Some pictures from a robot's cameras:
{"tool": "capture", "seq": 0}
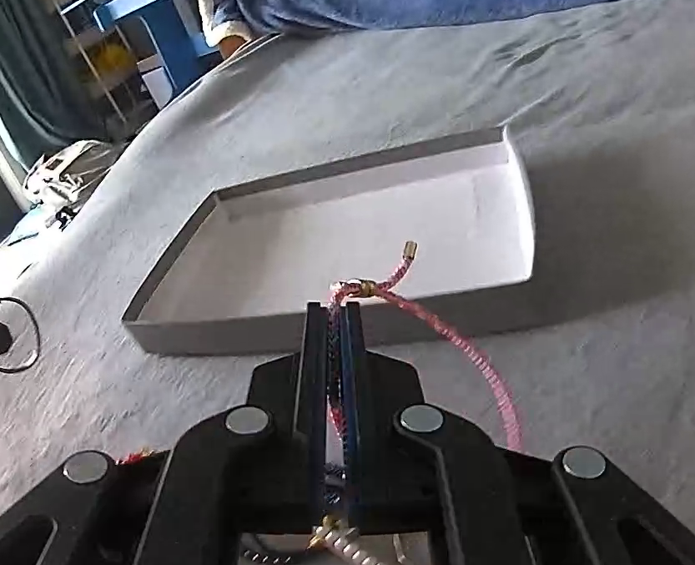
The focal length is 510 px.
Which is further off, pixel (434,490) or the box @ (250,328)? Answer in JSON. {"result": "box @ (250,328)"}
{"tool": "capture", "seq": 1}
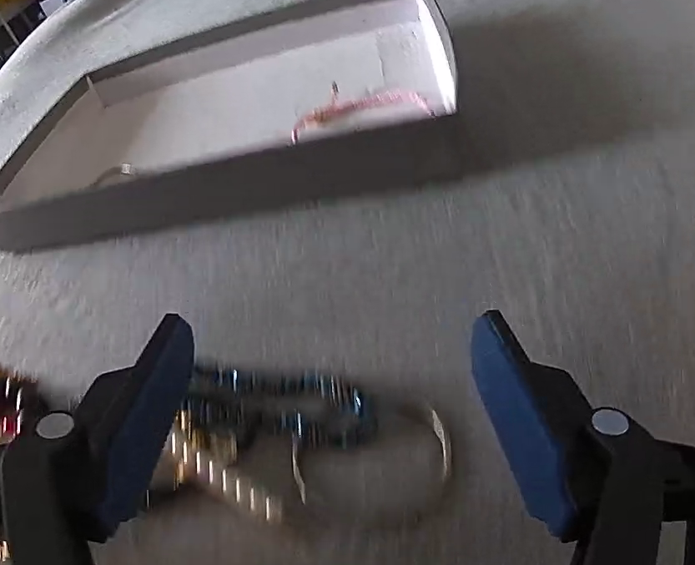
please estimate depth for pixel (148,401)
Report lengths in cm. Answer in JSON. {"result_cm": 9.1}
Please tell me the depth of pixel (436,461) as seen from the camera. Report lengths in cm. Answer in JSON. {"result_cm": 14.7}
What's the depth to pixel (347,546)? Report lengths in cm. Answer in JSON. {"result_cm": 13.6}
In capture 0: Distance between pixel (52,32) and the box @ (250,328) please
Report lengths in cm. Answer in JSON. {"result_cm": 218.2}
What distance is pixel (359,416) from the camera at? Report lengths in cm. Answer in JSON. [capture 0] {"result_cm": 8.7}
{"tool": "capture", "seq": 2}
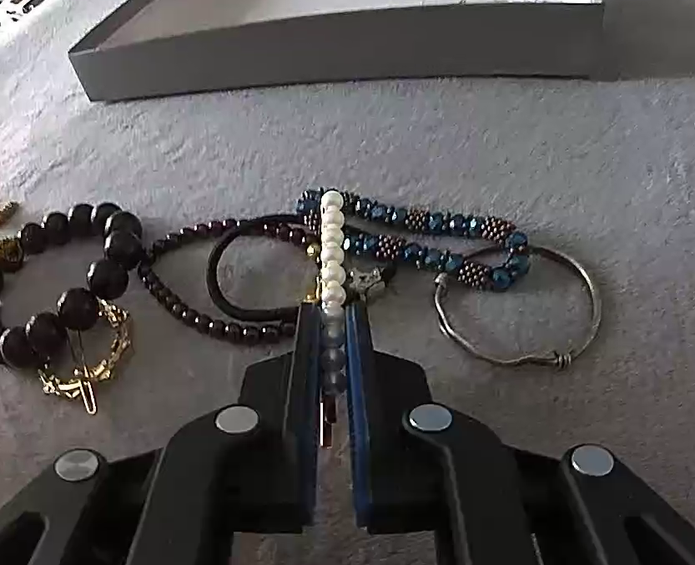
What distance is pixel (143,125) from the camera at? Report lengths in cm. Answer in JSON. {"result_cm": 24.8}
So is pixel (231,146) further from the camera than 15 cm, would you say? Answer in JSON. {"result": true}
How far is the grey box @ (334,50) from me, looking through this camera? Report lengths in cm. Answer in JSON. {"result_cm": 21.9}
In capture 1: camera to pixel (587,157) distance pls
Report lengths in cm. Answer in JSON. {"result_cm": 21.2}
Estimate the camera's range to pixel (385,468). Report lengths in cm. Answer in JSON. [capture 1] {"result_cm": 15.0}
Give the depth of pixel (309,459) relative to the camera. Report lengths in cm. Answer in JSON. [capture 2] {"result_cm": 7.9}
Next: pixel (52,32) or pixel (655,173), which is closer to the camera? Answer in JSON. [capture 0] {"result": "pixel (655,173)"}
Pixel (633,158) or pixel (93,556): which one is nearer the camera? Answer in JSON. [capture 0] {"result": "pixel (93,556)"}
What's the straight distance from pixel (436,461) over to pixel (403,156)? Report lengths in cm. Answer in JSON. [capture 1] {"result_cm": 12.7}
